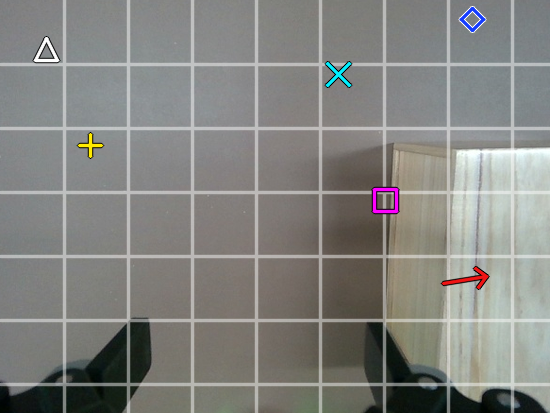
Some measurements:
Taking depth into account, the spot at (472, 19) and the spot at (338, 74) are 226 mm apart.
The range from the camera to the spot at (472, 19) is 562 mm.
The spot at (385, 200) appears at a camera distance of 617 mm.
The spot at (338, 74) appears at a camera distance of 577 mm.
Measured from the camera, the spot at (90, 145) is 598 mm away.
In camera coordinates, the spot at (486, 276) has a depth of 421 mm.
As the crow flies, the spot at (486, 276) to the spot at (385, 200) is 224 mm.
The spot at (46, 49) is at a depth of 568 mm.
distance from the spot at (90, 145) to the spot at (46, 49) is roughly 156 mm
